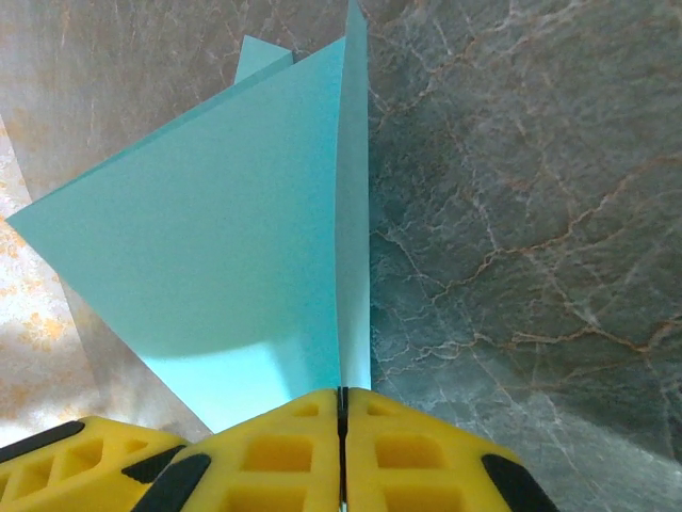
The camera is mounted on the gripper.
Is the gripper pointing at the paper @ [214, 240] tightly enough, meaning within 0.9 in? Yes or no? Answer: No
